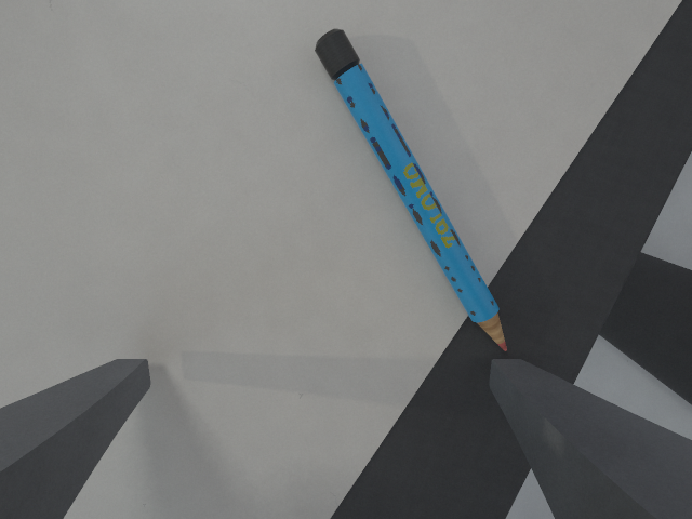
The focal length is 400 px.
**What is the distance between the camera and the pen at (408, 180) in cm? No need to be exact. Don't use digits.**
nine centimetres

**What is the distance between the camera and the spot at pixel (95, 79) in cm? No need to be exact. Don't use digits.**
nine centimetres

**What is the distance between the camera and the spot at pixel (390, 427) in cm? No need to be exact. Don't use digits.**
eleven centimetres

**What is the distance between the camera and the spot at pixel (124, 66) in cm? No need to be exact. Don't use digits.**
nine centimetres

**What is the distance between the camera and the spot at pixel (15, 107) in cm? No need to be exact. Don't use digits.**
nine centimetres

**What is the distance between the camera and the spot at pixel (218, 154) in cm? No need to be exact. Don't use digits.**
ten centimetres

